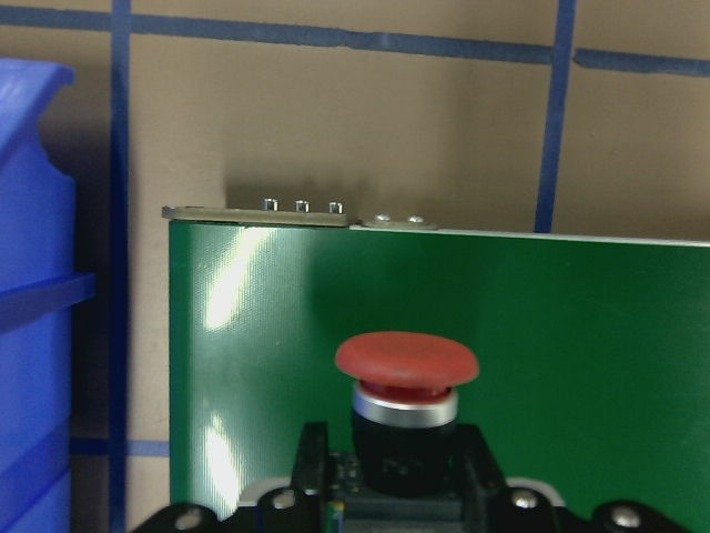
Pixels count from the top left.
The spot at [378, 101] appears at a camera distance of 28.1cm.
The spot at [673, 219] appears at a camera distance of 29.6cm.
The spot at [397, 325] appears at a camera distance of 22.6cm.
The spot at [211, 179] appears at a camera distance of 28.4cm.
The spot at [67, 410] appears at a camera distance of 28.9cm.
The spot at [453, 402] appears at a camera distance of 13.5cm.
